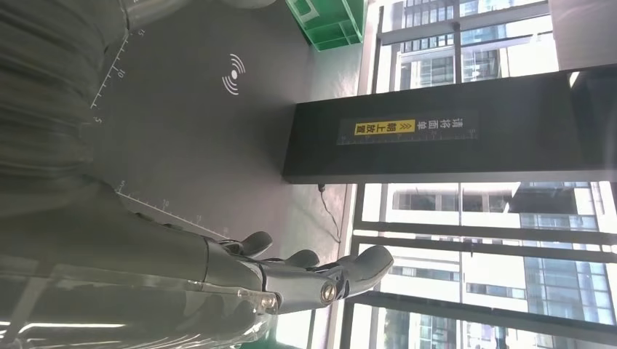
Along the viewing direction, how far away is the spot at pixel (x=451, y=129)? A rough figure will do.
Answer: 45 centimetres or so.
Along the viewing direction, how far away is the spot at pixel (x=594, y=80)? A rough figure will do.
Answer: 40 centimetres or so.
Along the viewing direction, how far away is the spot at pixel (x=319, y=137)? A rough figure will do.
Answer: 55 centimetres or so.
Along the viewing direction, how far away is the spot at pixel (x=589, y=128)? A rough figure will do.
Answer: 38 centimetres or so.
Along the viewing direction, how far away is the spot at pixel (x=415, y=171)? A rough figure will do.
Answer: 45 centimetres or so.
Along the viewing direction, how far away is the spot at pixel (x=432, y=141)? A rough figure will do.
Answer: 46 centimetres or so.
